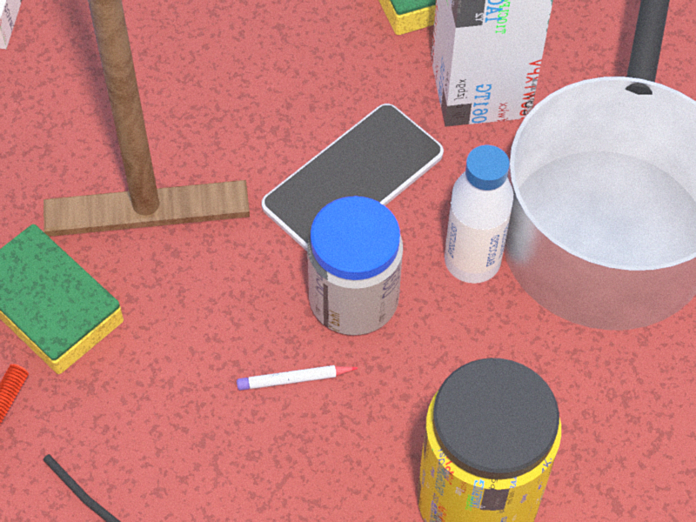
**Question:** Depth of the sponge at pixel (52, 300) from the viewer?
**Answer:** approx. 1102mm

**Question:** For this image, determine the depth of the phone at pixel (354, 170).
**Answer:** approx. 1187mm

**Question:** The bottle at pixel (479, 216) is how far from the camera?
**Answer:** approx. 1064mm

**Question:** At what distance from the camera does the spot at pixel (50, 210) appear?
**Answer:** approx. 1162mm

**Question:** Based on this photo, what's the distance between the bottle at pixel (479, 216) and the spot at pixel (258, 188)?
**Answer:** approx. 208mm

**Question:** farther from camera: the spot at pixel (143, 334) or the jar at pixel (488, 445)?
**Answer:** the spot at pixel (143, 334)

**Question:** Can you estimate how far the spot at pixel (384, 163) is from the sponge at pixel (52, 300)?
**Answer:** approx. 284mm

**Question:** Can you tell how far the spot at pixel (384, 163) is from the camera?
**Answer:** approx. 1191mm

